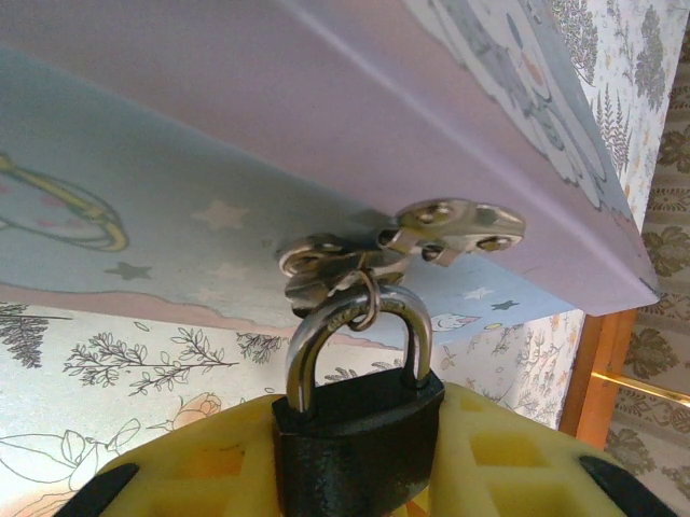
Estimate depth: pixel (385,404). Answer: 80 mm.
What's the depth of pixel (569,315) in this frame? Answer: 409 mm.
Depth to pixel (111,436), please. Answer: 141 mm.
